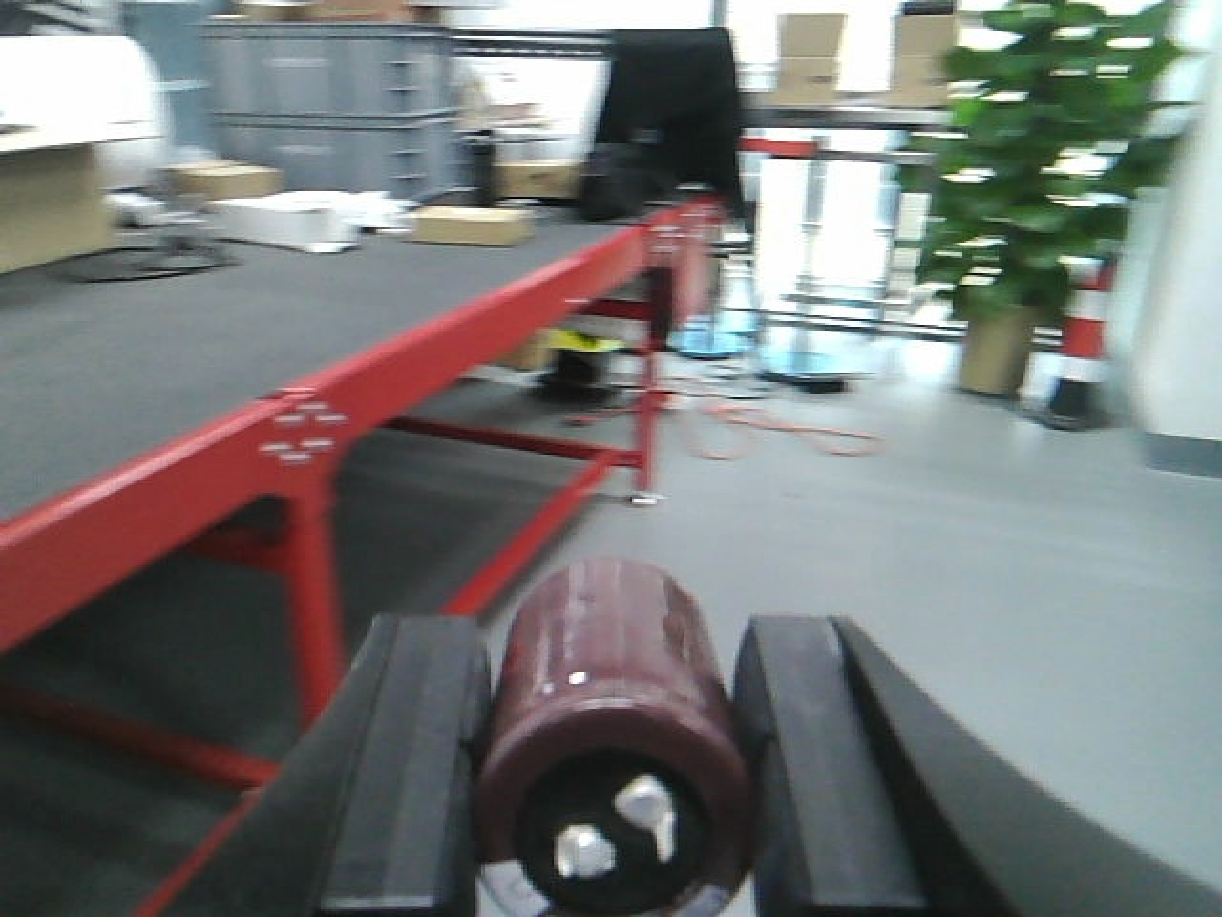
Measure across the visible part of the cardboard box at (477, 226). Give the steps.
Real size ≈ 22.4 cm
Opposite edges: (417, 224), (532, 228)
Size in pixels = √((532 − 417)² + (228 − 224)²) = 115 px
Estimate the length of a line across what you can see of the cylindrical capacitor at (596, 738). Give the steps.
Real size ≈ 2.5 cm
Opposite edges: (489, 738), (732, 738)
Size in pixels = 732 − 489 = 243 px
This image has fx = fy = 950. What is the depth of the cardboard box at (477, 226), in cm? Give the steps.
Distance = focal length × real size ÷ size in pixels = 950 × 22.4 ÷ 115 = 185.0 cm
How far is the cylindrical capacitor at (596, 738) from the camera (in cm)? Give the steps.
Distance = focal length × real size ÷ size in pixels = 950 × 2.5 ÷ 243 = 9.8 cm
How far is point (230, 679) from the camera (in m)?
1.751
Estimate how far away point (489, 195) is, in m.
2.067
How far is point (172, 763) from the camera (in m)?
1.414
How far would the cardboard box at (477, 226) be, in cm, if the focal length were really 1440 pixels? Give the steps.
Distance = focal length × real size ÷ size in pixels = 1440 × 22.4 ÷ 115 = 280.5 cm
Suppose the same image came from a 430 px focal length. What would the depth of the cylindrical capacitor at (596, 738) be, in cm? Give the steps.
Distance = focal length × real size ÷ size in pixels = 430 × 2.5 ÷ 243 = 4.4 cm
